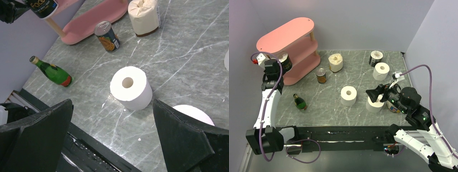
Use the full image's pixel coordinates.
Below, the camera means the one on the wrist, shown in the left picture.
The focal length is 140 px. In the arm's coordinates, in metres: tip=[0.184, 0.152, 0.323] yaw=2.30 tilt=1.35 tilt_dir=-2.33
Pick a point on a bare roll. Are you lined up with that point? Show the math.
Bare roll: at (195, 112)
Spot straight below the gripper: (156, 136)
Error right in the picture ≈ 0.104 m
Error up in the picture ≈ 0.037 m
Picture right, in the arm's axes = (cos(yaw), sin(yaw)) = (cos(2.30), sin(2.30)) = (-0.666, 0.746)
Picture up, in the arm's axes = (-sin(yaw), cos(yaw)) = (-0.746, -0.666)
Move = error right × picture right + error up × picture up = 0.104 × (-0.666, 0.746) + 0.037 × (-0.746, -0.666) = (-0.097, 0.053) m
Goal = tip + move = (0.184, 0.152) + (-0.097, 0.053) = (0.087, 0.205) m
Length of the move = √((-0.097)² + 0.053²) = 0.111 m
Lined up (within 0.02 m)? 0.111 ≥ 0.02, so no
